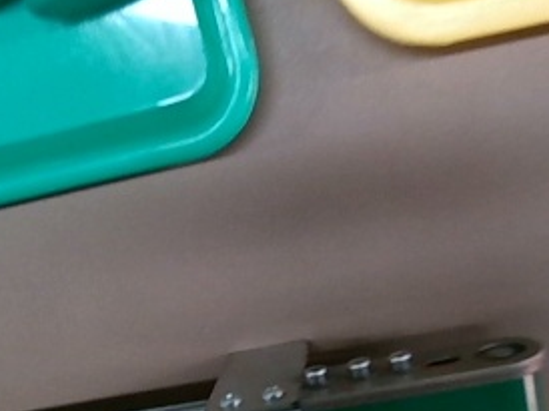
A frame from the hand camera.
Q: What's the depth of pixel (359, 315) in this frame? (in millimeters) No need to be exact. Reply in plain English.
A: I'd estimate 315 millimetres.
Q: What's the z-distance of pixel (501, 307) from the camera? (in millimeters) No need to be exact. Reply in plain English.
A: It's about 308 millimetres away.
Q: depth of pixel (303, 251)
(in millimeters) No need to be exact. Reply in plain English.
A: 314 millimetres or so.
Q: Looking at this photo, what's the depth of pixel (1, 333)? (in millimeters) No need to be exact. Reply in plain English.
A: About 335 millimetres.
